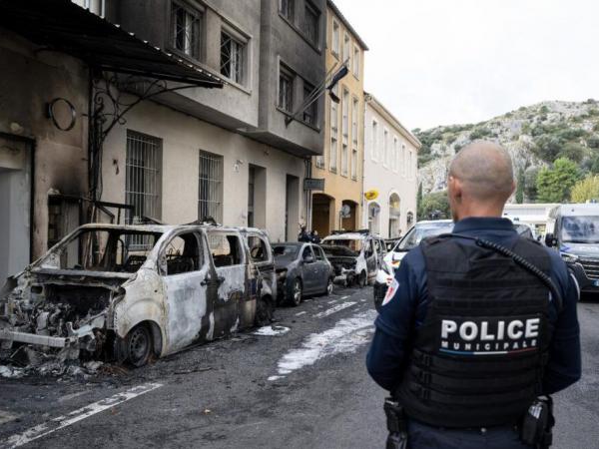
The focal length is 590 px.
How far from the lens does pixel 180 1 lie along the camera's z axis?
1378 centimetres

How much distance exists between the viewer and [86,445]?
14.7 ft

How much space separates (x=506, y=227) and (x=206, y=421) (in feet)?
12.3

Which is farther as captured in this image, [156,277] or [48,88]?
[48,88]

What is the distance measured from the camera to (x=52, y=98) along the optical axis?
10906mm

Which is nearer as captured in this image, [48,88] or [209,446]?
[209,446]

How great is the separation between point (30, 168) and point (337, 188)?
18.3 m

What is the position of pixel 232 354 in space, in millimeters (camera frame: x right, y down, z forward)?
(-898, 1736, 7870)

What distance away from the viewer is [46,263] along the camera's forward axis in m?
7.71

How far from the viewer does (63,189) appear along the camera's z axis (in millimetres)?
11297

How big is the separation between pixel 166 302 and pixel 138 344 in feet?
1.99

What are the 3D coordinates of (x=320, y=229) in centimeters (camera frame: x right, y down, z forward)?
(103, 26, 2834)

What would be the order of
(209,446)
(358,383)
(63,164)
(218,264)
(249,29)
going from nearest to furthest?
(209,446) < (358,383) < (218,264) < (63,164) < (249,29)

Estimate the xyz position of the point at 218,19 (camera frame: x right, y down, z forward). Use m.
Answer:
(-2.08, -5.25, 15.12)

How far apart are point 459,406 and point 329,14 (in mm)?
24978

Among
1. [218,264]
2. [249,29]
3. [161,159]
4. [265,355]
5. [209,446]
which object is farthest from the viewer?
[249,29]

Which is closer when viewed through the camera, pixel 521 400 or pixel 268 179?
pixel 521 400

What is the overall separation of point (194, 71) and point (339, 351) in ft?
19.9

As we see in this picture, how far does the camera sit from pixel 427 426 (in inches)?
85.3

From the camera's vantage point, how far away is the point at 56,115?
11000 mm

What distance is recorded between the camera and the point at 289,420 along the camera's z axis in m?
5.19

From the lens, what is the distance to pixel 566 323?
2286mm

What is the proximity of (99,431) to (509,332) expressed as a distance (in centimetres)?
382
